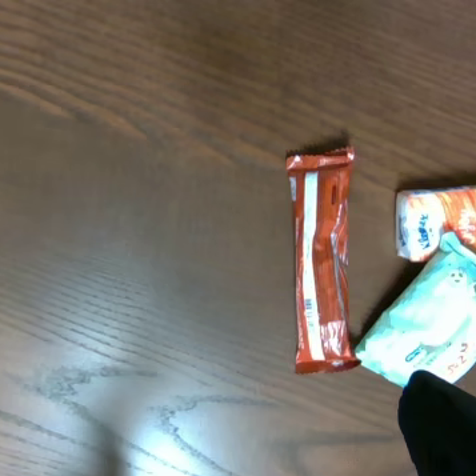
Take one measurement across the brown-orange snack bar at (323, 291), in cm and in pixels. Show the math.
Real span ≈ 17.7 cm
Endpoints: (320, 155), (326, 371)
Span in the image = √((326 − 320)² + (371 − 155)²) = 216 px
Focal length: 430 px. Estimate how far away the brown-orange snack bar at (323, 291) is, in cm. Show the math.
Distance = focal length × real span / span in the image = 430 × 17.7 / 216 = 35.2 cm
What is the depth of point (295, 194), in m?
0.345
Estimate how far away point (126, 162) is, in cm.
34.9
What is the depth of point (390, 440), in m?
0.373
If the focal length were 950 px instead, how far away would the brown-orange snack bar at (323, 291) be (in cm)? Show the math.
Distance = focal length × real span / span in the image = 950 × 17.7 / 216 = 77.8 cm
